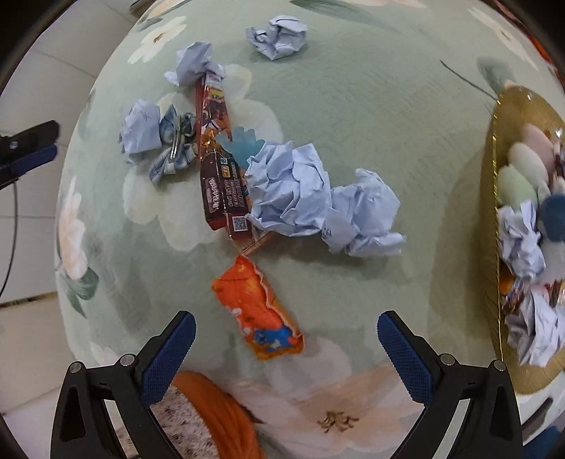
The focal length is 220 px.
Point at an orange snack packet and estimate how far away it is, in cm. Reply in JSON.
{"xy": [261, 311], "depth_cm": 13.4}
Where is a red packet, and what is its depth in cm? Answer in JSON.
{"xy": [219, 159], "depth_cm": 13.1}
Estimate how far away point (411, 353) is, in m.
0.07
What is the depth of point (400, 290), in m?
0.14
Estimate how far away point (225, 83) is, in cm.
15.8
